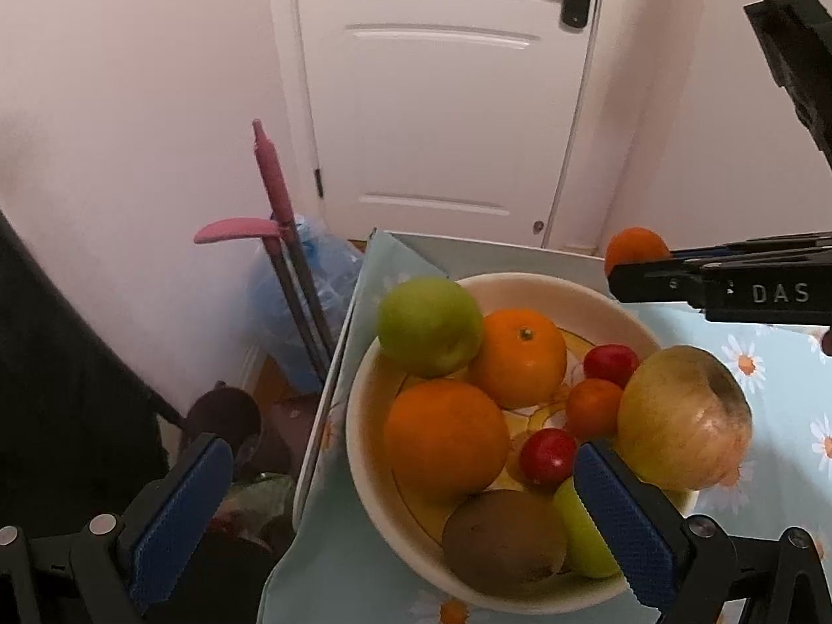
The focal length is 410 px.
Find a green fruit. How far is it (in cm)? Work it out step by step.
Location: (431, 331)
Endpoints: (377, 327), (482, 327)
Apparent size = 482 - 377 = 105 px
True size ~ 5.1 cm
Distance = focal length * true size / apparent size = 410 * 5.1 / 105 = 19.9 cm
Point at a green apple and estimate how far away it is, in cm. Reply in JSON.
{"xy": [589, 557], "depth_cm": 13.7}
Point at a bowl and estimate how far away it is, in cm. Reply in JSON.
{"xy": [574, 307], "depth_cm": 25.2}
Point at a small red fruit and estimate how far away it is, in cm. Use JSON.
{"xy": [545, 459], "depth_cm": 18.5}
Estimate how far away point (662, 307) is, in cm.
27.7
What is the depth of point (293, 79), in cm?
95.4
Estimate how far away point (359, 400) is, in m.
0.20
